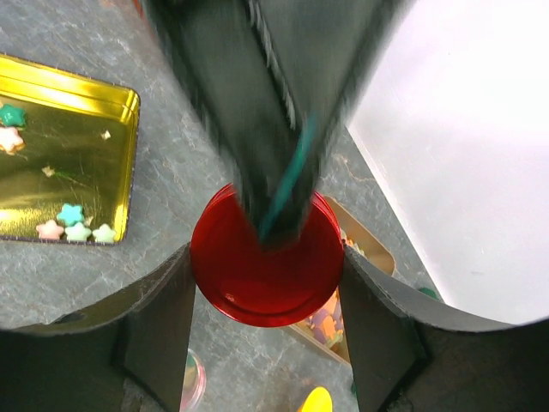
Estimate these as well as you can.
the spot at pixel (505,32) camera distance: 397 mm.
Distance (the spot at pixel (505,32), the spot at pixel (111,81)): 479 mm.
the spot at pixel (533,190) depth value: 469 mm.
depth of the spot at pixel (538,233): 495 mm.
farther of the spot at pixel (111,81) and the spot at pixel (290,263): The spot at pixel (111,81).
farther item, the spot at pixel (139,138) vs the spot at pixel (378,166): The spot at pixel (378,166).
